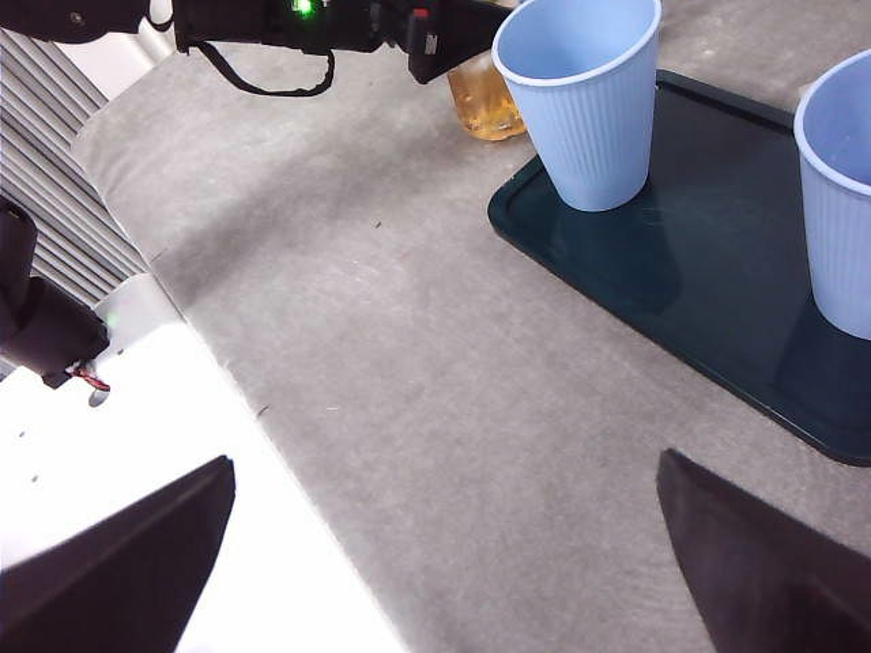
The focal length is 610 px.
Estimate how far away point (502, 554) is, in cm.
29.2
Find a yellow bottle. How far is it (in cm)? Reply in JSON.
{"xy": [487, 114], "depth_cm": 42.2}
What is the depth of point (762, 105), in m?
0.38
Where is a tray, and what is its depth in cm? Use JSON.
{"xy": [700, 264], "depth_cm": 33.5}
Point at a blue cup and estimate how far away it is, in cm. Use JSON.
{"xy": [576, 60], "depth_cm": 35.6}
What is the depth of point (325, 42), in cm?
36.6
